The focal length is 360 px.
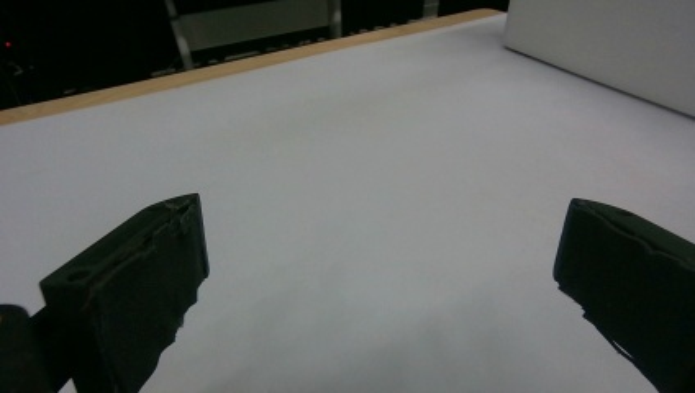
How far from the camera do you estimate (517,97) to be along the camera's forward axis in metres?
0.36

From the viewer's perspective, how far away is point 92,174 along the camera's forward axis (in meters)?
0.27

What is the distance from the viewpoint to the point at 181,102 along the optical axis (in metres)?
0.36

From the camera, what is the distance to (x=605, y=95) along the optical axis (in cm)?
35.5

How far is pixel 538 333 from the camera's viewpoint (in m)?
0.17

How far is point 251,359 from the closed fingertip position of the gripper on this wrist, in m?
0.10

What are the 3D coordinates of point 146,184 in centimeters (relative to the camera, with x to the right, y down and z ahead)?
(-14.7, -0.9, 25.9)

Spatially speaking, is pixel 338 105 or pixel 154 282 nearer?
pixel 154 282

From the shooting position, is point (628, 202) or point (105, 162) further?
point (105, 162)

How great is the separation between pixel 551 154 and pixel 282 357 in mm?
249

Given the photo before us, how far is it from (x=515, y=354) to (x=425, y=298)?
4.7 centimetres

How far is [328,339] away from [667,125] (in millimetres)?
351

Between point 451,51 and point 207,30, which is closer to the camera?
point 451,51

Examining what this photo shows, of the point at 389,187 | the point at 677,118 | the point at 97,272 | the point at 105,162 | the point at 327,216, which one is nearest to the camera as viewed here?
the point at 97,272

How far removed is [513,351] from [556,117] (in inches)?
9.69

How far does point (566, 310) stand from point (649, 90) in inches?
11.22

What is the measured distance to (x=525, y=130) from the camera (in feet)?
1.01

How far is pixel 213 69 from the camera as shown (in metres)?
0.47

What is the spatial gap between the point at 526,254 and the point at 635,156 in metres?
0.16

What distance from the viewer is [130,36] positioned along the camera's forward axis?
1.42 m

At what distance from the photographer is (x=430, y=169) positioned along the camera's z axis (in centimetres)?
26.8

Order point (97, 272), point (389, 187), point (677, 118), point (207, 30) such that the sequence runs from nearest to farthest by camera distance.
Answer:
1. point (97, 272)
2. point (389, 187)
3. point (677, 118)
4. point (207, 30)

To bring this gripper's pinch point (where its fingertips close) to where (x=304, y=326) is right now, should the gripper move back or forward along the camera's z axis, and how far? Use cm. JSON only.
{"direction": "forward", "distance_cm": 6.0}

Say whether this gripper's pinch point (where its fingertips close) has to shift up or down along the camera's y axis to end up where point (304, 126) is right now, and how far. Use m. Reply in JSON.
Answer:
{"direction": "up", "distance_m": 0.070}

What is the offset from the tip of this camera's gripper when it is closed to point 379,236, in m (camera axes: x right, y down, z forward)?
(0.010, 0.017, 0.104)

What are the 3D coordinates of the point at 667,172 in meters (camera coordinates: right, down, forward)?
(0.237, -0.018, 0.261)

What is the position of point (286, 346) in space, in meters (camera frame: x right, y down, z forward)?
(-0.029, 0.070, 0.166)
